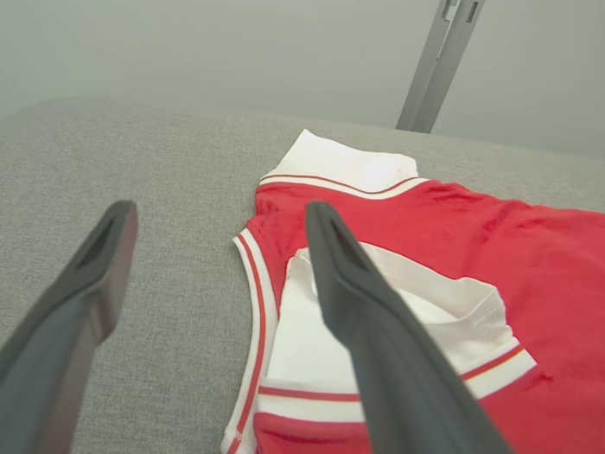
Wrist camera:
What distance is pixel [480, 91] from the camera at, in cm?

88.9

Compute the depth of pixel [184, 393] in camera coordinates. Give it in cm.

22.3

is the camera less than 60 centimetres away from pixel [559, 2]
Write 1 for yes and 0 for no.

0

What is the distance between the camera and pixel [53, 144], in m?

0.374

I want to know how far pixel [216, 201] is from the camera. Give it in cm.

34.4

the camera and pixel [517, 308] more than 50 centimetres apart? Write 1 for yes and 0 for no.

0

